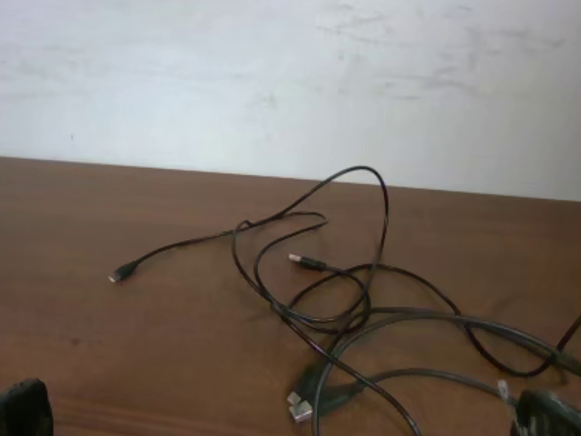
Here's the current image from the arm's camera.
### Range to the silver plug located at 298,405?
11.9 inches.

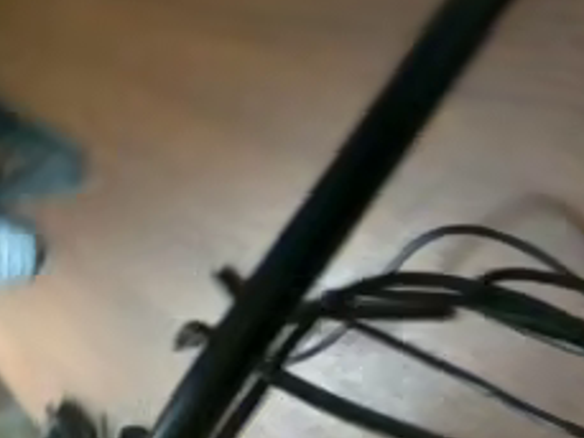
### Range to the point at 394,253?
14.1 inches.

